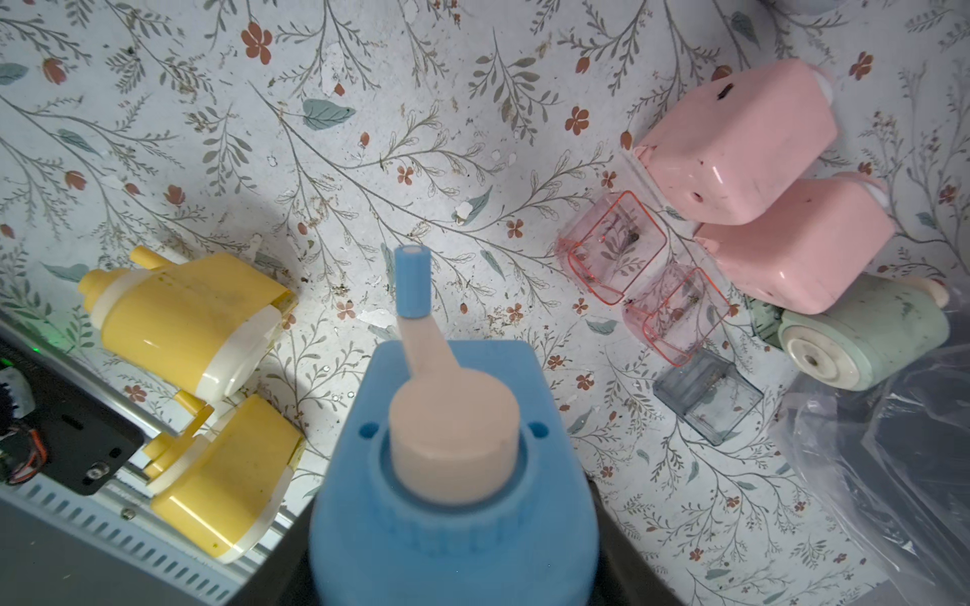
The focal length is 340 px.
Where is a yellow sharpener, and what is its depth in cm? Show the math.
Location: (220, 474)
Opposite edges: (164, 433), (280, 503)
Size in the image = √((280 − 164)² + (503 − 433)²) = 135 px
Real size ≈ 8.3 cm
Depth = focal length × real size / size in the image = 340 × 8.3 / 135 = 20.9 cm
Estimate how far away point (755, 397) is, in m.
0.32
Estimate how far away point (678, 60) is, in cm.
23.1
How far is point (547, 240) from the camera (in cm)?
25.8
